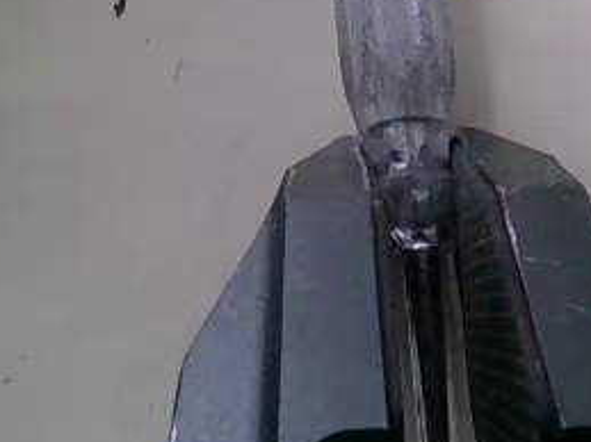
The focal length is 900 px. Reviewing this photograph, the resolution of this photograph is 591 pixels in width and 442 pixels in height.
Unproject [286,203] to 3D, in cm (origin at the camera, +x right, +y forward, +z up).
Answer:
(-0.1, 8.5, 0.2)

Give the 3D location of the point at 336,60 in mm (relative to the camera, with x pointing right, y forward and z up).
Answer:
(5, 107, 20)

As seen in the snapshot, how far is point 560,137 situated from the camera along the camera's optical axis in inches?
4.00

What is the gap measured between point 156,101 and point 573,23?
0.051m

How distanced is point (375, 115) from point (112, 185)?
33mm

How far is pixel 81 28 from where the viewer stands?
0.111m

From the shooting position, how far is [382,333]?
0.225 ft

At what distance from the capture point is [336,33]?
10.1 centimetres

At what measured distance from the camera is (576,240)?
0.075 meters

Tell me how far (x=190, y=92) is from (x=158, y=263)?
0.021 meters

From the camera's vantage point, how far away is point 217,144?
0.350ft

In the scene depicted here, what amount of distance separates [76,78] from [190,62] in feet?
0.047

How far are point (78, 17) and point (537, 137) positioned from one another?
0.059m

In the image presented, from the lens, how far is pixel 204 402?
6.7 cm

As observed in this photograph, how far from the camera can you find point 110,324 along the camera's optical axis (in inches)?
4.09

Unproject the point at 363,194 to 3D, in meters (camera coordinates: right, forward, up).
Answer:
(0.007, 0.086, 0.003)

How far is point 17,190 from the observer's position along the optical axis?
108 millimetres
